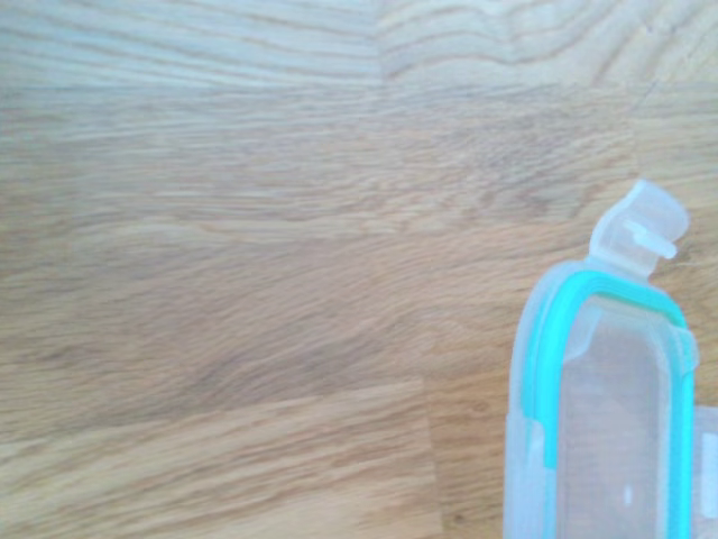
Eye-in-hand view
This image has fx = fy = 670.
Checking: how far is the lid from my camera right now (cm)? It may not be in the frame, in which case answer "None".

Roughly 24.2cm from the viewpoint.

